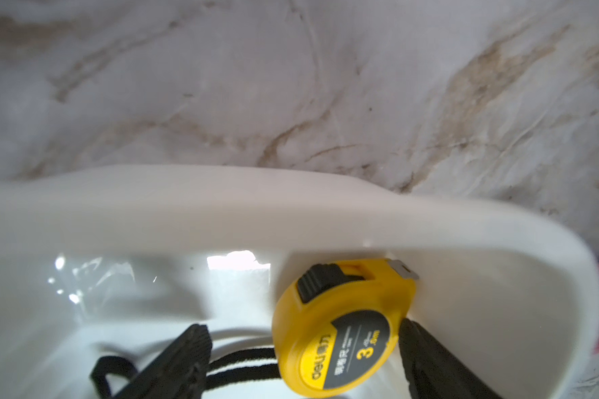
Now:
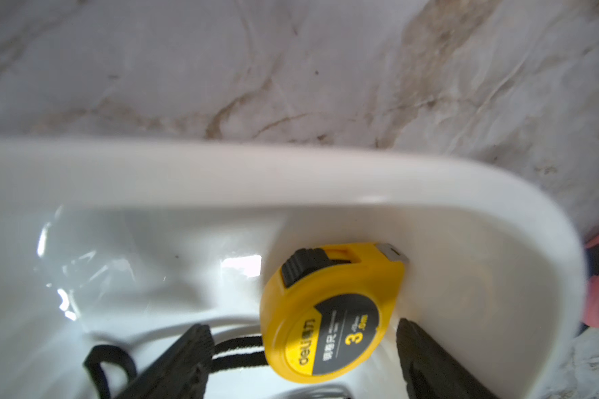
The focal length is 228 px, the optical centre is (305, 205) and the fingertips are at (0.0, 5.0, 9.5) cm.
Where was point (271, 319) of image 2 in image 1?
[286, 334]
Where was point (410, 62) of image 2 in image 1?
[450, 108]
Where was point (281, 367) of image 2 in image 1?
[294, 381]
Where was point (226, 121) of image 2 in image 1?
[283, 144]
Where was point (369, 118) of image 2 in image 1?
[409, 153]
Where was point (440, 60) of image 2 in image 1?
[476, 109]
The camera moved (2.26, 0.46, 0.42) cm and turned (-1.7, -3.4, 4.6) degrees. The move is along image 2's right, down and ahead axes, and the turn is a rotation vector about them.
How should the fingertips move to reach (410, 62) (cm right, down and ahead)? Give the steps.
Same point in image 1: (450, 108)
Lens distortion: small
Corrected for the turn = (450, 108) rotated by (1.7, 3.4, -4.6) degrees = (463, 83)
Parallax in x = 463 - 410 = 53 px
Pixels from centre = 463 - 305 = 158 px
Depth = (focal length * move right - pixels from centre * move ahead) / parallax = (228 * 2.26 - 158 * 0.42) / 53 = (515.28 - 66.36) / 53 = 448.92 / 53 = 8.5 cm
Right of the camera ≈ 3.9 cm
Down from the camera ≈ -5.0 cm
Offset = (right, down, depth) - fingertips = (3.9, -5.0, 8.5) - (0.0, 5.0, 9.5) = (3.9, -10.0, -1.0) cm
If I closed now, would that point be between the fingertips? no
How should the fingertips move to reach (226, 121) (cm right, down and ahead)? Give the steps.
Same point in image 1: (283, 144)
Lens distortion: small
Corrected for the turn = (283, 144) rotated by (1.7, 3.4, -4.6) degrees = (291, 138)
Parallax in x = 291 - 226 = 65 px
Pixels from centre = 291 - 305 = -14 px
Depth = (focal length * move right - pixels from centre * move ahead) / parallax = (228 * 2.26 - (-14) * 0.42) / 65 = (515.28 - (-5.88)) / 65 = 521.16 / 65 = 8.0 cm
Right of the camera ≈ -2.8 cm
Down from the camera ≈ -2.8 cm
Offset = (right, down, depth) - fingertips = (-2.8, -2.8, 8.0) - (0.0, 5.0, 9.5) = (-2.8, -7.8, -1.5) cm
If I closed now, would that point be between the fingertips? no
